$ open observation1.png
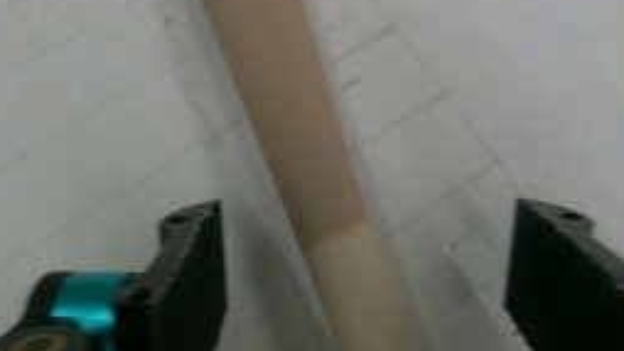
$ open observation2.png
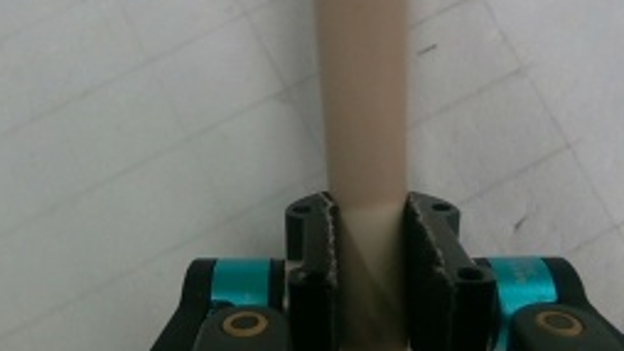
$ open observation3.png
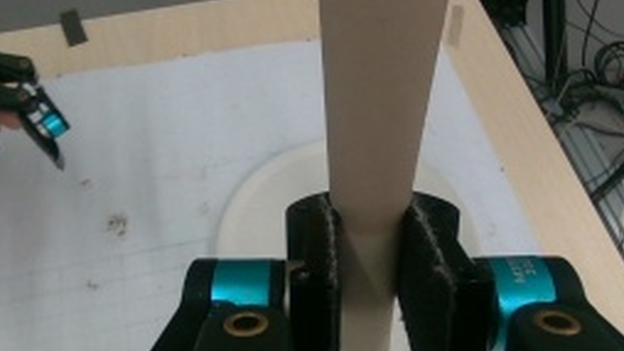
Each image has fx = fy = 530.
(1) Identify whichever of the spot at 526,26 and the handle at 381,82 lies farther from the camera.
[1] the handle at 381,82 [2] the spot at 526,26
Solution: 2
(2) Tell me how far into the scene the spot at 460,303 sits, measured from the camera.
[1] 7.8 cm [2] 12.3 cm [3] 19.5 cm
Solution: 1
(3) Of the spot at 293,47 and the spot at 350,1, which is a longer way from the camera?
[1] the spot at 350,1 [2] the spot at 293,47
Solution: 2
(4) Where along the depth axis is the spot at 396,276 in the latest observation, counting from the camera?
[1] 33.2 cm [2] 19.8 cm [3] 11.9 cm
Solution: 3
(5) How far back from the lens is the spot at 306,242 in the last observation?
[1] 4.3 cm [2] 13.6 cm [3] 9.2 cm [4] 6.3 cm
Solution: 3
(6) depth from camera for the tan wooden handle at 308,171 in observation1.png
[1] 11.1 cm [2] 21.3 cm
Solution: 1
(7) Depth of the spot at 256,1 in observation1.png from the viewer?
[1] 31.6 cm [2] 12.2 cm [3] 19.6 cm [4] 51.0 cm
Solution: 2
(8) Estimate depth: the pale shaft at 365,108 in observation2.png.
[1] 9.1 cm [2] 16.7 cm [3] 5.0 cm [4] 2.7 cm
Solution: 1
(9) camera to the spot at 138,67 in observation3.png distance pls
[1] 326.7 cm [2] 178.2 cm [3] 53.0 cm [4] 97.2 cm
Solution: 3
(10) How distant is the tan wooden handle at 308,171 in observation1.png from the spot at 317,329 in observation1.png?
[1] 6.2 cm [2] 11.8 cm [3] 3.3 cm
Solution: 3
